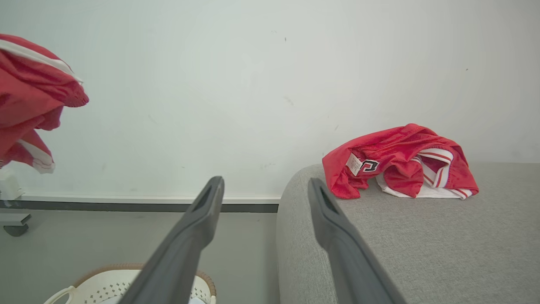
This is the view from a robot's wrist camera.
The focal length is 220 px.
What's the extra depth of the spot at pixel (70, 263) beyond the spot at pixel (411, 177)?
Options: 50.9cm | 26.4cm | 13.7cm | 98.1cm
26.4cm

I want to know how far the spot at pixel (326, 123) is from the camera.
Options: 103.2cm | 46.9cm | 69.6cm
69.6cm

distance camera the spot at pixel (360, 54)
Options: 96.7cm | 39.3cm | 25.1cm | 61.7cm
61.7cm

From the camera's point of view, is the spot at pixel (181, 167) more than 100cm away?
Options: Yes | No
No

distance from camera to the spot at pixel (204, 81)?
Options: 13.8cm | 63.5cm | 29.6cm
63.5cm

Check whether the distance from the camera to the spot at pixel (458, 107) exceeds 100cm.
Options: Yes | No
No

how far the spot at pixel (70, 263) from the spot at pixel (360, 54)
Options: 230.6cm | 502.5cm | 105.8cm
105.8cm

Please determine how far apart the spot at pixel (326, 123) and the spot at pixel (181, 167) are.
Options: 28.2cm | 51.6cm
51.6cm

